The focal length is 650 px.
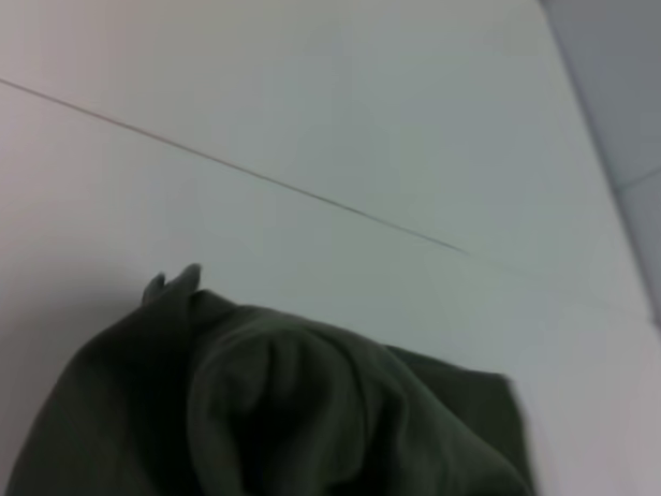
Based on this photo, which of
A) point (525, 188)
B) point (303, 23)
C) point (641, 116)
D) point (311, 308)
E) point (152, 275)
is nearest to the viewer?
point (152, 275)

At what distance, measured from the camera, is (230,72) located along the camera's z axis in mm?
440

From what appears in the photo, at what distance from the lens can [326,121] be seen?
1.641 ft

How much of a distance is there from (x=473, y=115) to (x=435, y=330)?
12.77 inches

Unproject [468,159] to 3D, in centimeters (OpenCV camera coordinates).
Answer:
(13.9, -9.0, 66.3)

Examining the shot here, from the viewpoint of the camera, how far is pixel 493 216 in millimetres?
649

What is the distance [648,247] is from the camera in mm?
863

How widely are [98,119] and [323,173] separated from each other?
0.172 meters

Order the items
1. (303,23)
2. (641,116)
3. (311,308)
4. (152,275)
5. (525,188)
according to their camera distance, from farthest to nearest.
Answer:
(641,116)
(525,188)
(303,23)
(311,308)
(152,275)

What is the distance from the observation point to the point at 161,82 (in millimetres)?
388

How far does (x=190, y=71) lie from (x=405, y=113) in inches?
9.73

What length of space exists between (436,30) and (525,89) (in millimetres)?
207

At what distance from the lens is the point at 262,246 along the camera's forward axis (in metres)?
0.388

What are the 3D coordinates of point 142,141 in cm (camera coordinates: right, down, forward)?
(-10.2, -5.8, 35.6)

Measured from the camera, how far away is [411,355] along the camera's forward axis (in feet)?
1.466

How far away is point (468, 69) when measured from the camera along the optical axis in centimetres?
76.8

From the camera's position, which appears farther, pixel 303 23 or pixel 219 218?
pixel 303 23

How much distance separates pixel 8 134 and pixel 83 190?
0.040 m

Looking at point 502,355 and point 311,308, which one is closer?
point 311,308

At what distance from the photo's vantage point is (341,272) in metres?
0.434

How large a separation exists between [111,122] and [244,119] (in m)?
0.103

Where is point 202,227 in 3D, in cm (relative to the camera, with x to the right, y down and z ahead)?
(-7.1, -1.2, 36.0)
